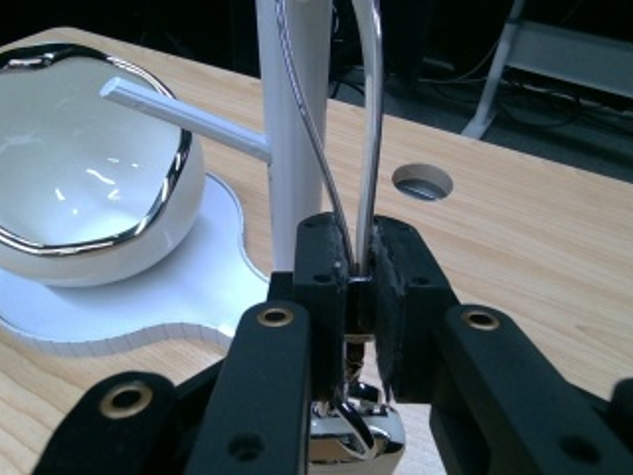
[INFO] lens-to-surface at (66, 115) distance: 25 centimeters.
[INFO] measured depth of the surface at (38, 72): 22 centimeters.
[INFO] depth to the white stand post: 13 centimeters.
